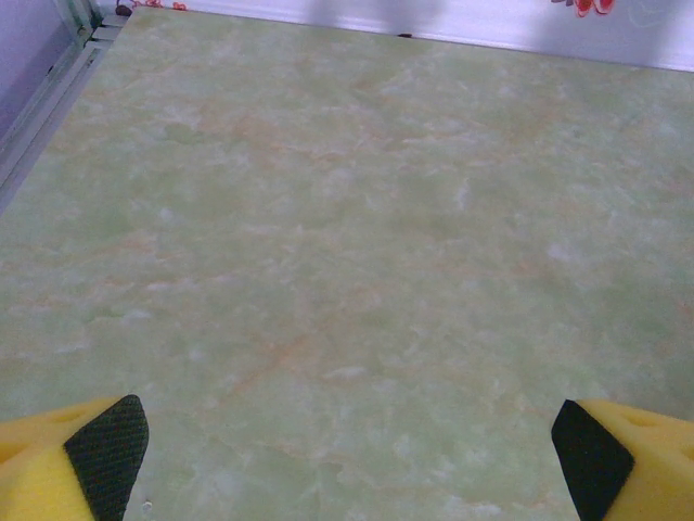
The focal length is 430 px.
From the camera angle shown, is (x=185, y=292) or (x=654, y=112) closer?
(x=185, y=292)

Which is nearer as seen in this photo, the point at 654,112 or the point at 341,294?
the point at 341,294

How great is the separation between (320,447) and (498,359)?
0.479 ft

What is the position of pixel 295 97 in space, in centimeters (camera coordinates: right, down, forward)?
(-5.6, -17.6, 45.8)

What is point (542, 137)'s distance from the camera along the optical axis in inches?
17.91

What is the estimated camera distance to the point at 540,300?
35.0 cm

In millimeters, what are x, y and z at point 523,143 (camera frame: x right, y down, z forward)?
(186, -123, 447)

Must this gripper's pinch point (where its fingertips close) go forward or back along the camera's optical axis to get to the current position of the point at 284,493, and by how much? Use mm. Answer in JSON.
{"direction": "forward", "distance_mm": 169}

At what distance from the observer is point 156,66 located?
46.8cm

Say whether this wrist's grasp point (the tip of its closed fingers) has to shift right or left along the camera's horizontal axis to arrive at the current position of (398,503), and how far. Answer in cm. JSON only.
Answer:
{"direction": "right", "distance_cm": 3.1}

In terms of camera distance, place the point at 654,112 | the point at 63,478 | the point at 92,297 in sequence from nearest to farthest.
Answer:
1. the point at 63,478
2. the point at 92,297
3. the point at 654,112

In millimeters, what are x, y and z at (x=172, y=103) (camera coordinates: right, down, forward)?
(-180, -162, 439)

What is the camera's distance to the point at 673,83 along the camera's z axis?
1.727 ft

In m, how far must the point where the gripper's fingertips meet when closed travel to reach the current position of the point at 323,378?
0.216

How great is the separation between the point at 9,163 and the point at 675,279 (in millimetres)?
622

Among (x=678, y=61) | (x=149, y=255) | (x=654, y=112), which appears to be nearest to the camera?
(x=149, y=255)

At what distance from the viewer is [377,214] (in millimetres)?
384

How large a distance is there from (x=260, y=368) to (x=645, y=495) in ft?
0.863

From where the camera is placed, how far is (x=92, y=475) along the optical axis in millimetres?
75

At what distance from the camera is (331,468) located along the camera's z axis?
10.75 inches

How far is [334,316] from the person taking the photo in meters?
0.329

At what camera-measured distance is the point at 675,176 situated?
0.440 m

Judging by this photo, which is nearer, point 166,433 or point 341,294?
point 166,433

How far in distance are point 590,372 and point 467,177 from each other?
7.99 inches

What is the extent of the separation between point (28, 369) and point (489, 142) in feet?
1.462

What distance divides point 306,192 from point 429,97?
0.197 m

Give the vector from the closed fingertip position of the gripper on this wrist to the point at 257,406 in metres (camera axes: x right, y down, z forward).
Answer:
(-0.062, 0.070, 0.194)
